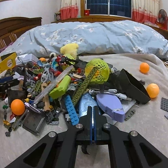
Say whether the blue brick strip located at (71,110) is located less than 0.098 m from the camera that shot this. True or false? False
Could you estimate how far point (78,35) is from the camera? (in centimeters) 48.5 cm
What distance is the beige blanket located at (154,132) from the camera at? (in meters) 0.111 m
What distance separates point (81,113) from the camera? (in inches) 6.3 in
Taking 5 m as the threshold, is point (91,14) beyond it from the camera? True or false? False
